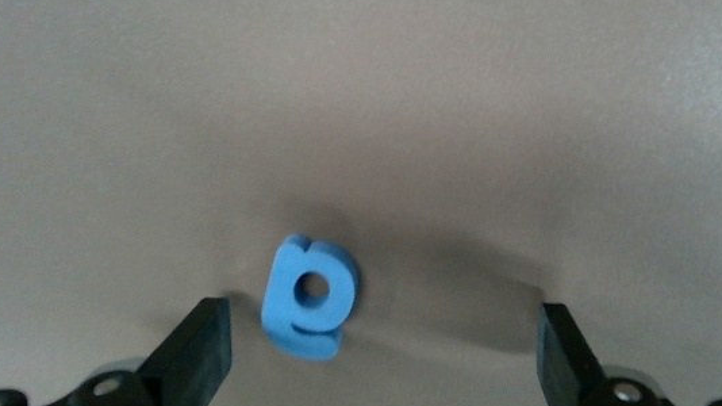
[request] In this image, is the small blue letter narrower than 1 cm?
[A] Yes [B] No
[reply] [B] No
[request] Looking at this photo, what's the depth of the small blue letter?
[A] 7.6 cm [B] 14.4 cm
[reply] [B] 14.4 cm
